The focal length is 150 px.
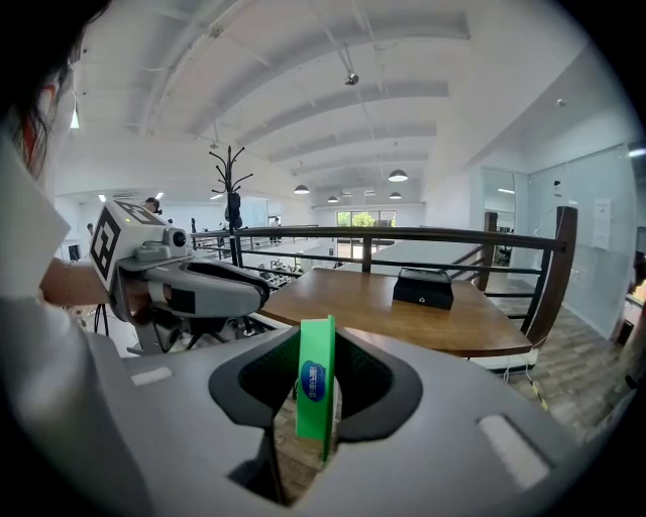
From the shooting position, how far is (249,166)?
457.9 centimetres

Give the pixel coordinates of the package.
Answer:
(316,389)

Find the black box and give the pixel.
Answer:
[422,288]

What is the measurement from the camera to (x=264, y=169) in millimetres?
5017

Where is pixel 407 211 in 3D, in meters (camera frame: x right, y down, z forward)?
(3.736, -1.940, 6.089)

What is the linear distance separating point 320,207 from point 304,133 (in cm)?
302.5

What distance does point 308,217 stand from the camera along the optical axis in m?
6.295

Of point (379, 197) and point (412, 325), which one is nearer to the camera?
point (412, 325)

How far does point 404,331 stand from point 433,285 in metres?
0.339

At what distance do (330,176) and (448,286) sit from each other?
6394mm

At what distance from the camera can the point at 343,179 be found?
6.015 metres

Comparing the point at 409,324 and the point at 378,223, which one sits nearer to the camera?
the point at 409,324

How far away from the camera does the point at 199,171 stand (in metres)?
3.576

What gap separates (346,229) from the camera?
1024mm

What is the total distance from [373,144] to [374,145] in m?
0.061

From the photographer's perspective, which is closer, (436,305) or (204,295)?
(204,295)

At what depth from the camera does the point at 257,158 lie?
15.458 ft

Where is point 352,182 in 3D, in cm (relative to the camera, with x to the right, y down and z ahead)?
(128.7, -312.3, 606.9)

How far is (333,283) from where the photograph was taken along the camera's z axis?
80.5cm
